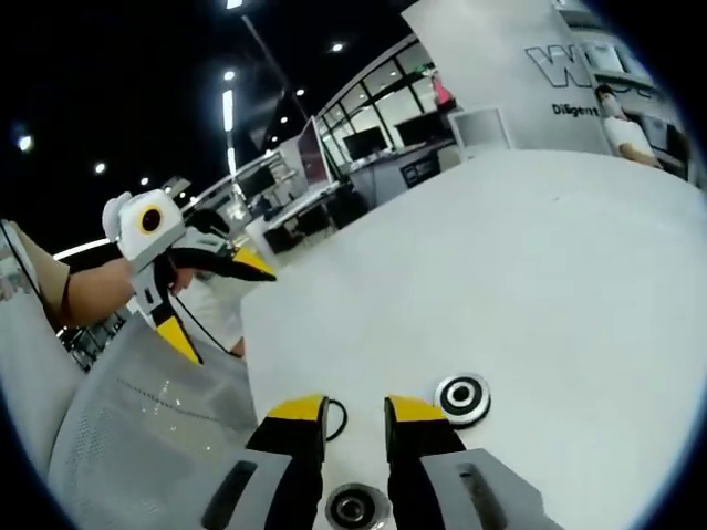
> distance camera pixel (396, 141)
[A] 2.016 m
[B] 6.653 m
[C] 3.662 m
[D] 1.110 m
C
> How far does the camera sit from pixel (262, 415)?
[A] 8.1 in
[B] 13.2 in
A
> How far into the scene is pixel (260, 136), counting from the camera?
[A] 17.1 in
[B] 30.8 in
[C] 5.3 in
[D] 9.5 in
B
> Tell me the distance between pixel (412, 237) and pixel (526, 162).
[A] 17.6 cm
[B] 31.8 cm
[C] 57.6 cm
C
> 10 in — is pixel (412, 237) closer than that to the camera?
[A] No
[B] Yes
A
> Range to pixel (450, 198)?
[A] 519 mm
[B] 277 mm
A
